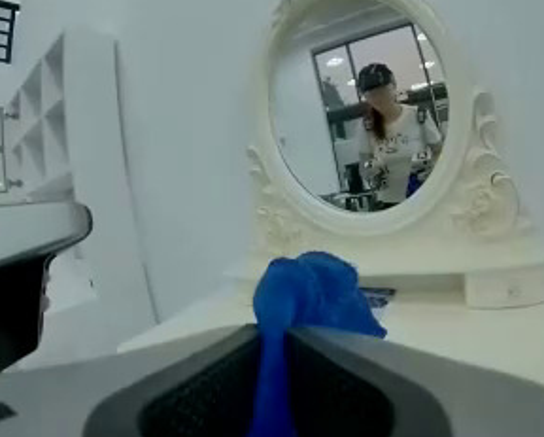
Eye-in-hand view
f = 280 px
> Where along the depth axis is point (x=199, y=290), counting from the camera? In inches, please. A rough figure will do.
About 40 in.
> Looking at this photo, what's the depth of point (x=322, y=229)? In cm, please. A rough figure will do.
About 71 cm.
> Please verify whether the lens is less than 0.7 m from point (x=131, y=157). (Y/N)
N.
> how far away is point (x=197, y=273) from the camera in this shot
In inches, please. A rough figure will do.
About 39 in.
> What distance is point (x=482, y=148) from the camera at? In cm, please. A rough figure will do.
About 50 cm.
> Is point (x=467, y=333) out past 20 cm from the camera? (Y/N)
Y.
